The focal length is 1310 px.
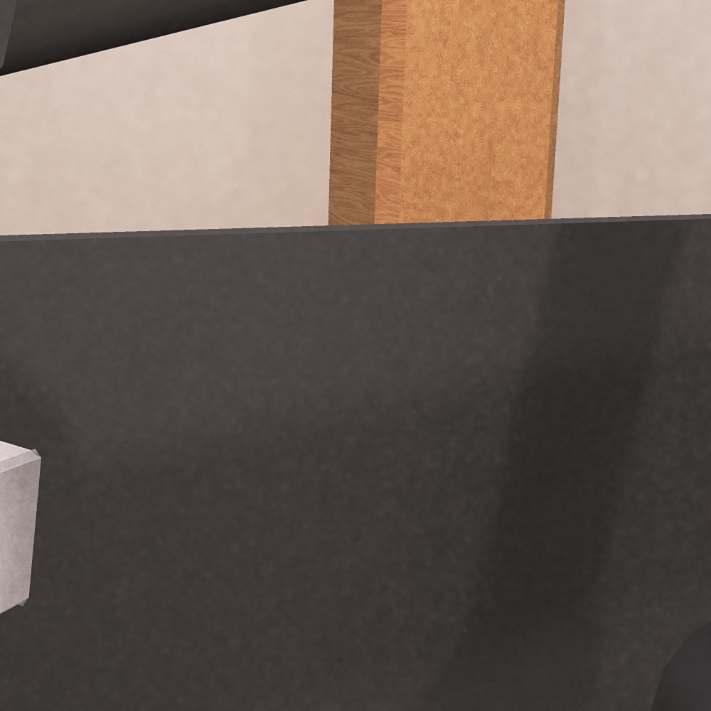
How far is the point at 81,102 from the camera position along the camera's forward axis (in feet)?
10.855

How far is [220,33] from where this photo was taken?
3.272m

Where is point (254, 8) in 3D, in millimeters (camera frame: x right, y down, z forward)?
(-33, -113, 428)

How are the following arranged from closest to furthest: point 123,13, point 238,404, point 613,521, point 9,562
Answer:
point 123,13, point 9,562, point 238,404, point 613,521

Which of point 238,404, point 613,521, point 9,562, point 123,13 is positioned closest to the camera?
point 123,13

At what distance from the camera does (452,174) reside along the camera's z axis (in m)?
2.110

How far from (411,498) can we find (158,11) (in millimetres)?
391

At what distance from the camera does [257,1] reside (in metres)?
0.424

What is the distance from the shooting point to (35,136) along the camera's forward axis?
332.7 cm

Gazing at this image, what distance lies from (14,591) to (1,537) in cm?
2.4

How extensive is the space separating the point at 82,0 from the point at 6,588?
19.0cm

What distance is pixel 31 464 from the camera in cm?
42.8

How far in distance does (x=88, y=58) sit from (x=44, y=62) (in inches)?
118.16

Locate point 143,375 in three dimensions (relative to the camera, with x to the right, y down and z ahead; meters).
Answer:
(-0.105, 0.010, 0.653)

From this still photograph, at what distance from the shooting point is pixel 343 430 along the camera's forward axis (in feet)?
2.326

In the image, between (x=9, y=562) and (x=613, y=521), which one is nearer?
(x=9, y=562)

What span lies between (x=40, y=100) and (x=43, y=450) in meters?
2.829

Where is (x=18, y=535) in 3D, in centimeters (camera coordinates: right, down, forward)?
(-11.1, 5.9, 43.0)

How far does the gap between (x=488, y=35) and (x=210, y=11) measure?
1.732 metres

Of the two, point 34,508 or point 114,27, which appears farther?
point 34,508

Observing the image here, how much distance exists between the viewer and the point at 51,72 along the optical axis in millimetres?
3291

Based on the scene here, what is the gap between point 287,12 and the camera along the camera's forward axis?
3262 millimetres

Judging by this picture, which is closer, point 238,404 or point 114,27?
point 114,27
